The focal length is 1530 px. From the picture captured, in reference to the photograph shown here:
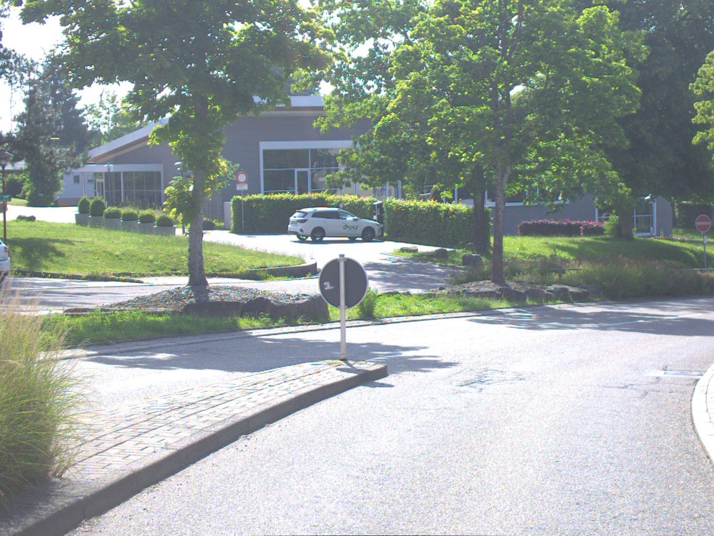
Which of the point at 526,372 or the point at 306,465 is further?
the point at 526,372

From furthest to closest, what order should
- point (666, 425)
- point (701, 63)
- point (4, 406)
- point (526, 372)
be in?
point (701, 63) → point (526, 372) → point (666, 425) → point (4, 406)

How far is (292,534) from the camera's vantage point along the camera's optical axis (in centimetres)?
808

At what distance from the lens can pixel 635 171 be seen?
69.1 meters

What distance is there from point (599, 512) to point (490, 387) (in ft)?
27.3

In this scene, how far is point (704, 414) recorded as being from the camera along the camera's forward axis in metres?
14.6

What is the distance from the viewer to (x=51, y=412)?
8189mm

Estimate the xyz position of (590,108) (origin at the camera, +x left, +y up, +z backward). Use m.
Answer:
(-6.03, 4.08, -39.36)

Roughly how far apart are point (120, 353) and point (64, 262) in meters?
27.8

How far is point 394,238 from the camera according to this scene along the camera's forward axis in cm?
7334

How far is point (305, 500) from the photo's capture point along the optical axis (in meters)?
9.05

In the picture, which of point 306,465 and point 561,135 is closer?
point 306,465

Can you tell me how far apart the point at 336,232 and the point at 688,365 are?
5058 centimetres

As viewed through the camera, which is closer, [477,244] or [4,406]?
[4,406]

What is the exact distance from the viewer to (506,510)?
8838 mm

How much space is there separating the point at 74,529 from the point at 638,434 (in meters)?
6.18

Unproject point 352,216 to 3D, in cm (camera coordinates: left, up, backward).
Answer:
(19, 242, -7225)

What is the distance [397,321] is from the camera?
103ft

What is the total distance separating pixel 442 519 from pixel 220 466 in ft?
7.56

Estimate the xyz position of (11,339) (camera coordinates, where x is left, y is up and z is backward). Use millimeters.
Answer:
(1777, -364, -7885)

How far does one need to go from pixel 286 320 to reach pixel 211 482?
738 inches

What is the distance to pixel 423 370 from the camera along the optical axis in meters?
19.3

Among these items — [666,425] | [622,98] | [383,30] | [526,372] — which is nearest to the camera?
[666,425]
